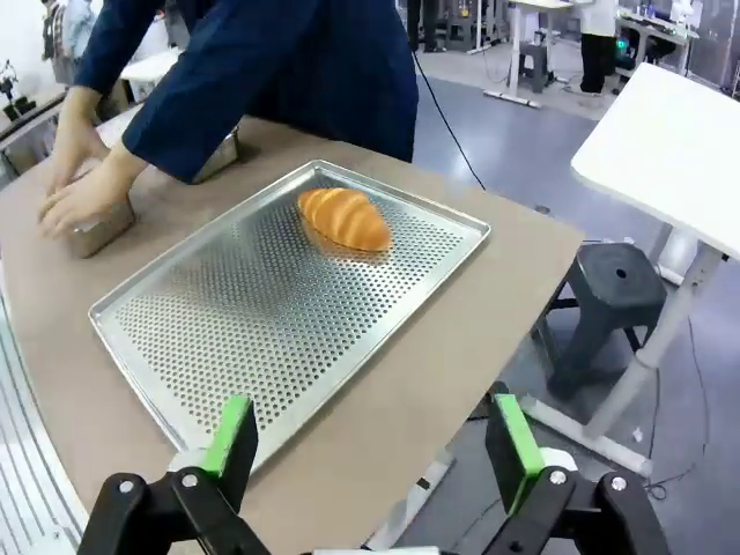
Which of point column 717, row 285 and point column 479, row 23 is the camera farther from?
Answer: Point column 479, row 23
Which of point column 601, row 230 or point column 562, row 112 is the shorter distance from the camera?
Answer: Point column 601, row 230
I'm trying to figure out if point column 64, row 337 or point column 511, row 84 is closer to the camera. Which?
Answer: Point column 64, row 337
At what distance from the camera does point column 541, row 199 appear?
Answer: 203 cm
